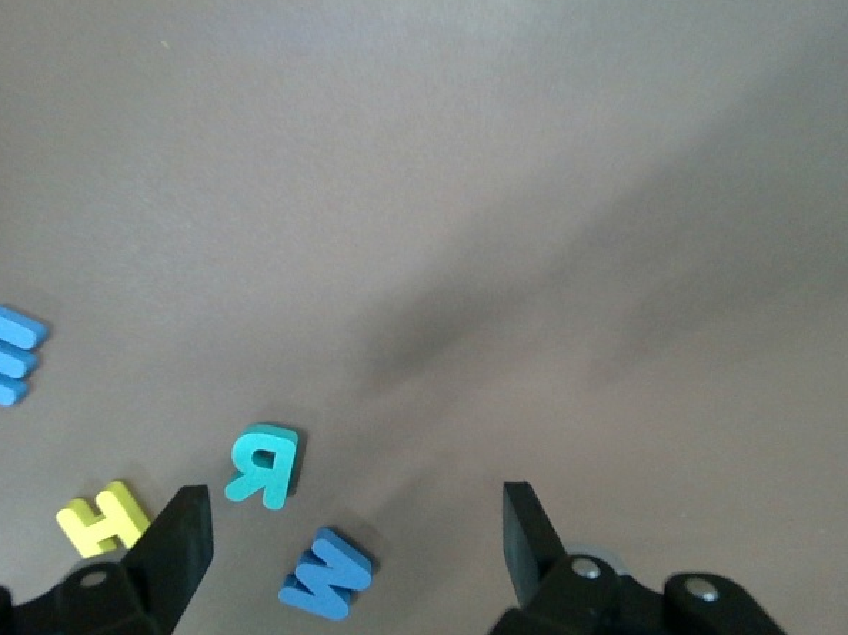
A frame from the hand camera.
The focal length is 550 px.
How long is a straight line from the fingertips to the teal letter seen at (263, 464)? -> about 7.9 cm
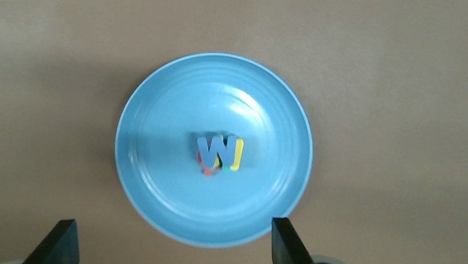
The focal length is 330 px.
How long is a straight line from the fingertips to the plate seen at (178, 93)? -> about 19.5 cm
